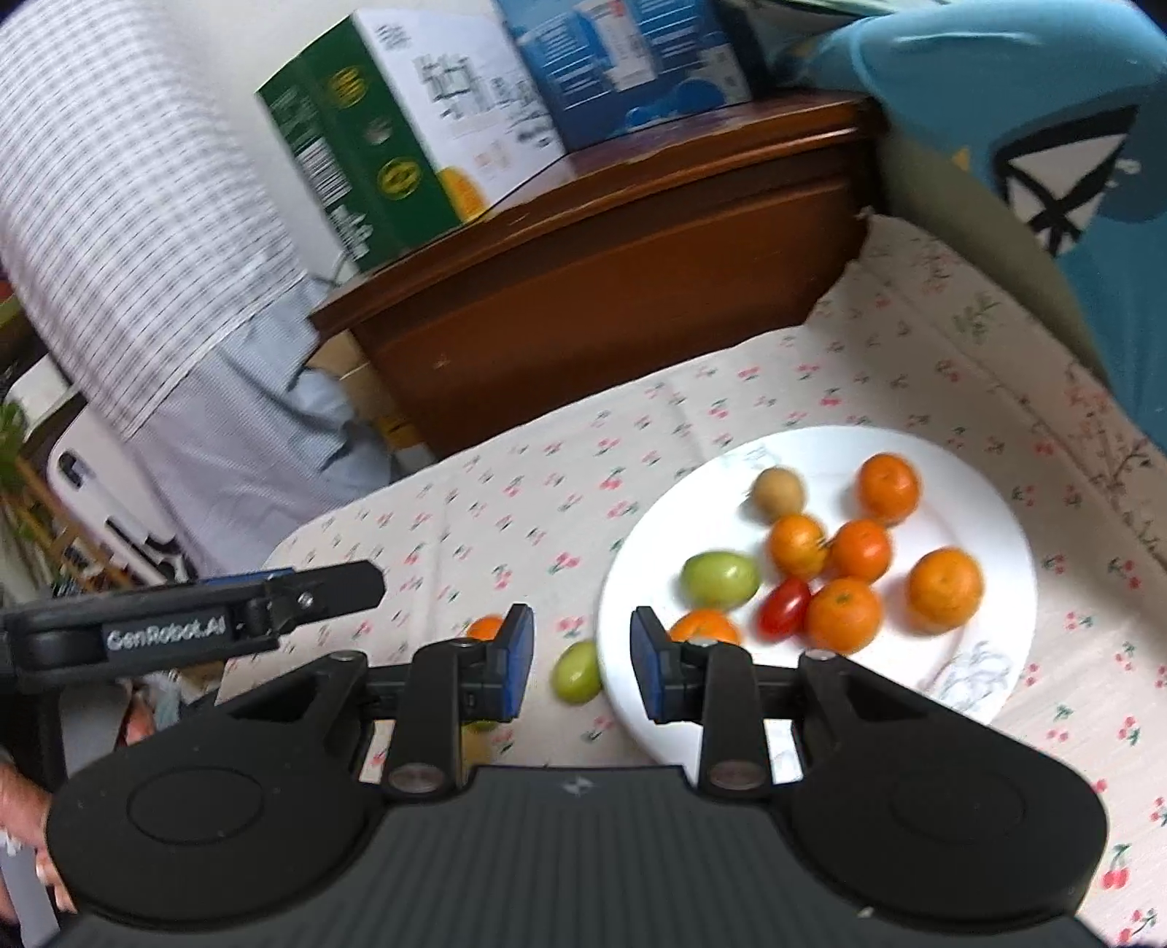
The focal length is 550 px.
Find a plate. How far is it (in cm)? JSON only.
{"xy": [970, 669], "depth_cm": 16.2}
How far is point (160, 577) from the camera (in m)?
0.719
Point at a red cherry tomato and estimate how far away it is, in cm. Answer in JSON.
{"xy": [784, 610], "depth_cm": 21.4}
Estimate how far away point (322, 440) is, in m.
0.663
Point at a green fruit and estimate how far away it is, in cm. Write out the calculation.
Position in the image: (719, 577)
Endpoints: (680, 580), (760, 580)
Size in pixels = 760 - 680 = 80 px
Physical size ≈ 3.6 cm
Distance = focal length · physical size / size in pixels = 550 · 3.6 / 80 = 24.8 cm
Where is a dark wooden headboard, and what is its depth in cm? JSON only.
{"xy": [654, 248], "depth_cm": 37.4}
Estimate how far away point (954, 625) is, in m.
0.172
